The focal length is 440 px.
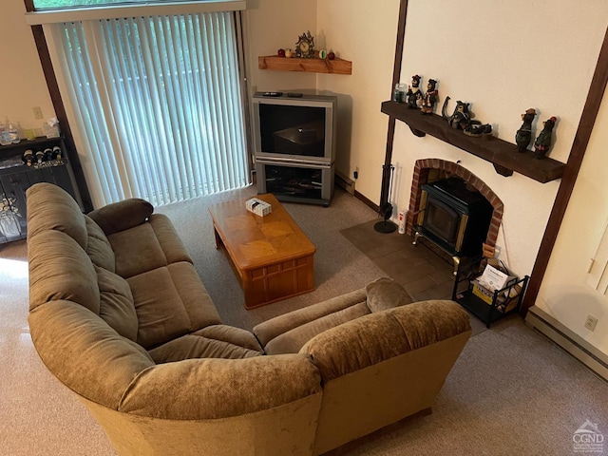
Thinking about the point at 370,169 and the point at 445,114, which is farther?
the point at 370,169

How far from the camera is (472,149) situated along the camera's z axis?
3.08 meters

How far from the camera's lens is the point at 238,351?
7.88 feet

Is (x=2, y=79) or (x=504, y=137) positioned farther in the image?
(x=2, y=79)

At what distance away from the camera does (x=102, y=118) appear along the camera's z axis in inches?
164

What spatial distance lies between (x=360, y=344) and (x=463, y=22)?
2514 mm

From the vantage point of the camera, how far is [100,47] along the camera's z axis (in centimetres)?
388

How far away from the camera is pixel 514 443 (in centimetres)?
243

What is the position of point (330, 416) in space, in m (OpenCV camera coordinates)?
(0.12, 0.86, 2.00)

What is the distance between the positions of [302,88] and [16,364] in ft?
12.4

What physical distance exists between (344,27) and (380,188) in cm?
166

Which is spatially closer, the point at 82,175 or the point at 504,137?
the point at 504,137

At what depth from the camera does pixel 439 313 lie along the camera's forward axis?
1979mm

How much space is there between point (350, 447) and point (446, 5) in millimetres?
3055

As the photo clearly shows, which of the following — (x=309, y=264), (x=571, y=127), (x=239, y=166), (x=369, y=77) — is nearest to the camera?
(x=571, y=127)

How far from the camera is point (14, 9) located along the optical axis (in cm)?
357

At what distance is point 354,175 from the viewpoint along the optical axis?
16.1ft

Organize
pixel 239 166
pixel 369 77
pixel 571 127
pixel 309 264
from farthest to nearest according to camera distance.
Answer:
pixel 239 166, pixel 369 77, pixel 309 264, pixel 571 127

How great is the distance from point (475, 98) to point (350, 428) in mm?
2416

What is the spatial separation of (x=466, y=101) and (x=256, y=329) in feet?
7.38

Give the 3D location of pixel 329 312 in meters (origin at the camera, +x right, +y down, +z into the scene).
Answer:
(0.15, 0.51, 2.70)

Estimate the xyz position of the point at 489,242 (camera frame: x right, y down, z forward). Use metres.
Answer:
(1.43, 0.11, 3.39)

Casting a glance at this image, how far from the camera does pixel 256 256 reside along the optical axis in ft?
10.8
